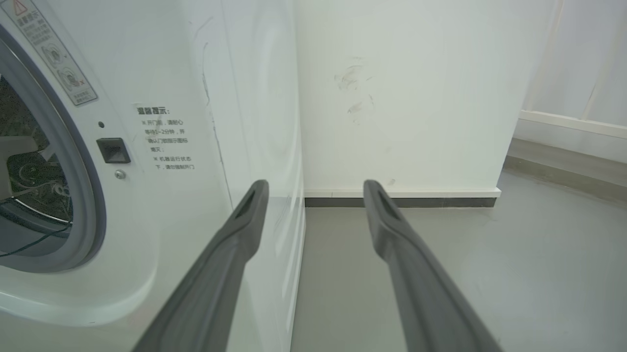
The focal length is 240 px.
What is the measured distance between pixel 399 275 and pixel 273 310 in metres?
0.33

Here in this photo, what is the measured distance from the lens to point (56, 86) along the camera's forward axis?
176 millimetres

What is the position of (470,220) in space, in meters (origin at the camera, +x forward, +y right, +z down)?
(0.820, 0.545, 0.163)

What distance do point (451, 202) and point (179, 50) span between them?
950mm

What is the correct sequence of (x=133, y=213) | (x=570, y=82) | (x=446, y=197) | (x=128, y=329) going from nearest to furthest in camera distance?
(x=133, y=213) → (x=128, y=329) → (x=446, y=197) → (x=570, y=82)

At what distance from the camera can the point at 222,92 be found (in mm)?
179

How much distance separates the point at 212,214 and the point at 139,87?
4.13 inches

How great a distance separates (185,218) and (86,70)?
0.13 metres

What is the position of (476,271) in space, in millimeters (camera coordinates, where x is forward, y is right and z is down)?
(641, 448, 267)

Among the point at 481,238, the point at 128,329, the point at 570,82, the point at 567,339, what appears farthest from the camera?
the point at 570,82

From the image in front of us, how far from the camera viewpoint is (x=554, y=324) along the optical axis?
495mm

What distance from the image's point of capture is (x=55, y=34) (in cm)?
15.7

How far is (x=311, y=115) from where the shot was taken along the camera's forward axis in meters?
0.78

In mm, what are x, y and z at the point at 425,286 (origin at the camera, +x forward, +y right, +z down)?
(64, 31, 30)

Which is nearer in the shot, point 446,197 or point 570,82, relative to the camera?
point 446,197

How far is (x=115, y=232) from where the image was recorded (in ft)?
0.81

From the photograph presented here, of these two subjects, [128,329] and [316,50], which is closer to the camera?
[128,329]

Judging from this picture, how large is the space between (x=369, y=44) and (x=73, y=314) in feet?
2.72

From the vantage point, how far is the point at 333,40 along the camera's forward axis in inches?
26.55

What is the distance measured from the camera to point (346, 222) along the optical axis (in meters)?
0.85

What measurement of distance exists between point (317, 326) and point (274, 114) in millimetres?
473

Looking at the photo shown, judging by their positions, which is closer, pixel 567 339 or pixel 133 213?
pixel 133 213

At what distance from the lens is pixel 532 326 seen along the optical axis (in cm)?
49.8
